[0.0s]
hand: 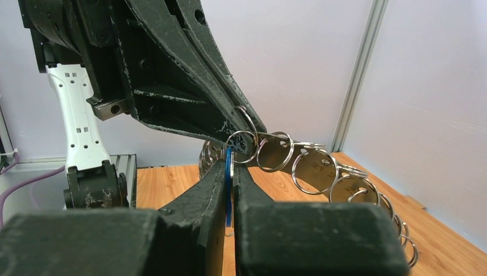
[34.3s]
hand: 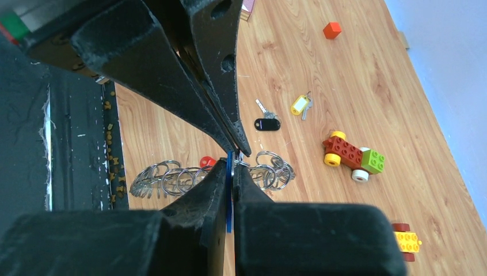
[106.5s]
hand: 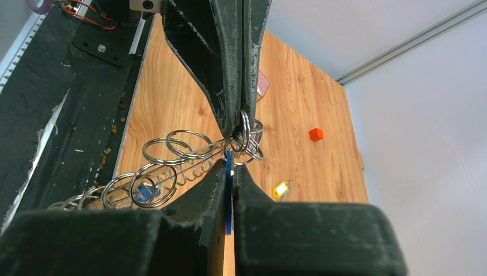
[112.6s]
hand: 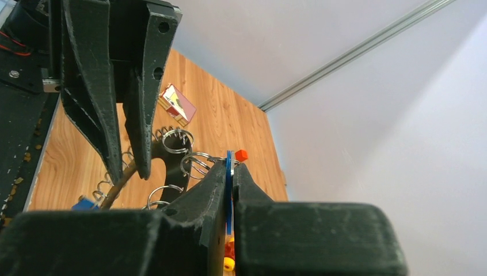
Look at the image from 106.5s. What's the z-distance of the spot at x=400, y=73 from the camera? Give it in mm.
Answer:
793 millimeters, roughly.
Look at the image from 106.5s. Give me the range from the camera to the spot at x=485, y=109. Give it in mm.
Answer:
It's 608 millimeters away.
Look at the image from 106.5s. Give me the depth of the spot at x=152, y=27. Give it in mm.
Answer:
Maybe 434 millimeters.
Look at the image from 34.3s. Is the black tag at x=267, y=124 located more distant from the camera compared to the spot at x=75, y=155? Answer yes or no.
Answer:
Yes
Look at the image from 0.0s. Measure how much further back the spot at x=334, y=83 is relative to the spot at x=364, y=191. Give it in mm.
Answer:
by 732 millimeters
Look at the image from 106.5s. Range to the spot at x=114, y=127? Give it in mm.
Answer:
Somewhere near 337 millimeters.
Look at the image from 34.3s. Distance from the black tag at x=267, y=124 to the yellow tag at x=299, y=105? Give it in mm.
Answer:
It's about 81 millimeters.
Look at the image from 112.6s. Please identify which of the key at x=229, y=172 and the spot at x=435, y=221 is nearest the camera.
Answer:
The key at x=229, y=172 is closer.
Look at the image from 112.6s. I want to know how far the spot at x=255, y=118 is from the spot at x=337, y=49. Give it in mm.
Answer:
384 millimeters
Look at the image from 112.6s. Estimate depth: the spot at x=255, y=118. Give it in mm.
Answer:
The depth is 941 millimeters.
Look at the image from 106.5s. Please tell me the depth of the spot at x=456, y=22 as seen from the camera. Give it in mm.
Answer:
I'd say 704 millimeters.
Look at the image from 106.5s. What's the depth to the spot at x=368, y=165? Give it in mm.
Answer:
Roughly 787 millimeters.
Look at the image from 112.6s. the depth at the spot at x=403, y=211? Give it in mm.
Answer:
The camera is 652 millimeters from the spot at x=403, y=211.
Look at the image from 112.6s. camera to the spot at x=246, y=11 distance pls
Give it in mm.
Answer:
About 715 millimeters from the camera.
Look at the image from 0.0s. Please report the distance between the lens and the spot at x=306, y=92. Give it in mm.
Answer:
Its depth is about 826 millimeters.
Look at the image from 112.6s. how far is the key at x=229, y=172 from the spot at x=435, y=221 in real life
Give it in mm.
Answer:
approx 705 millimeters
